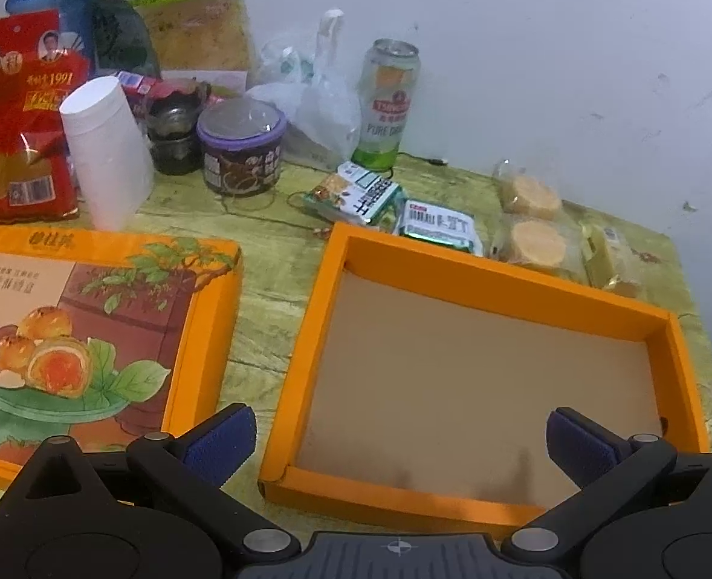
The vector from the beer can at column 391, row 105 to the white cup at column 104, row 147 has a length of 32 centimetres.
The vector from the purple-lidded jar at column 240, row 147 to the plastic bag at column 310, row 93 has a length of 10 centimetres.
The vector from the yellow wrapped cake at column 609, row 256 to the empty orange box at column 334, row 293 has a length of 34 centimetres.
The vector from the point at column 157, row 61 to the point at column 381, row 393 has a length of 52 centimetres.
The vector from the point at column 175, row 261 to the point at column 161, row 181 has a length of 18 centimetres.
